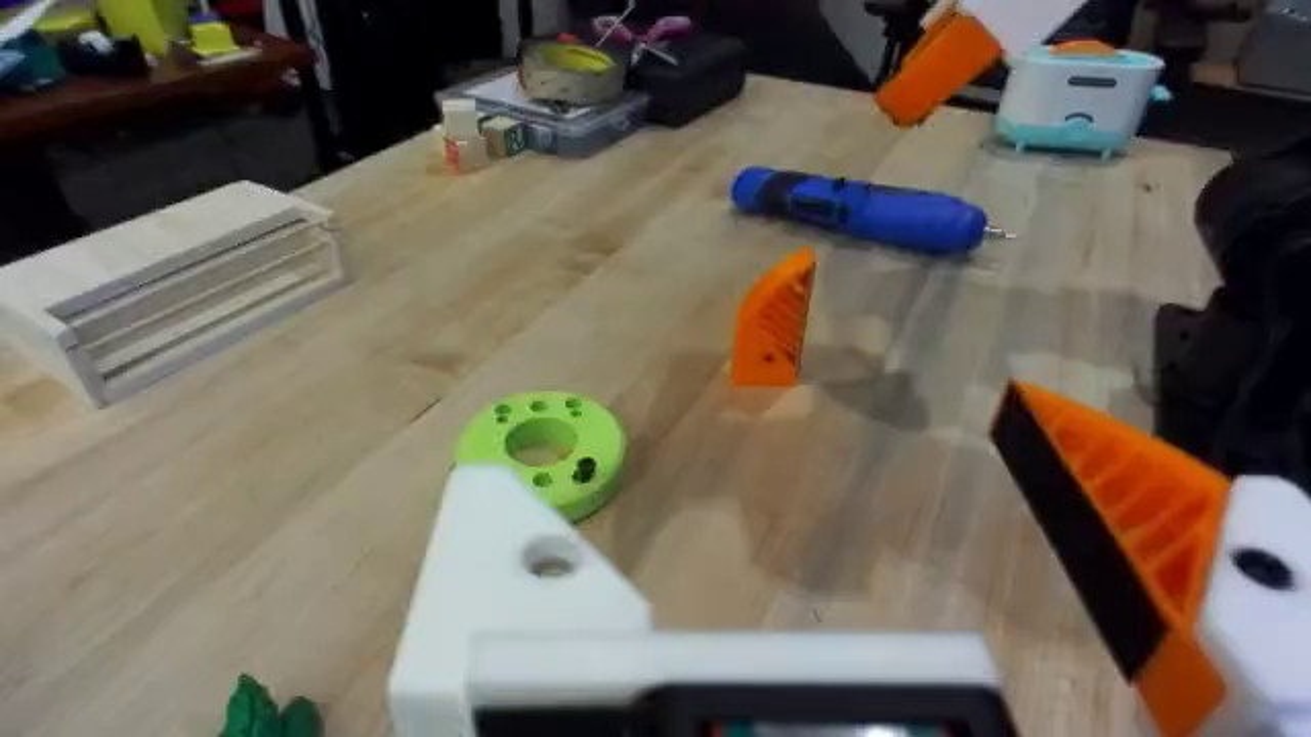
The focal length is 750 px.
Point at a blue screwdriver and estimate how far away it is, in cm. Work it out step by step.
Pixel: (922, 222)
Opposite edges: (731, 194), (1011, 234)
Size in the image = √((1011 - 731)² + (234 - 194)²) = 283 px
Physical size ≈ 23.4 cm
Distance from the camera = focal length · physical size / size in the image = 750 · 23.4 / 283 = 62.0 cm
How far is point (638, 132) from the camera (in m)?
0.803
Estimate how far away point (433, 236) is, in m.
0.610
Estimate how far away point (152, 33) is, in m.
1.316
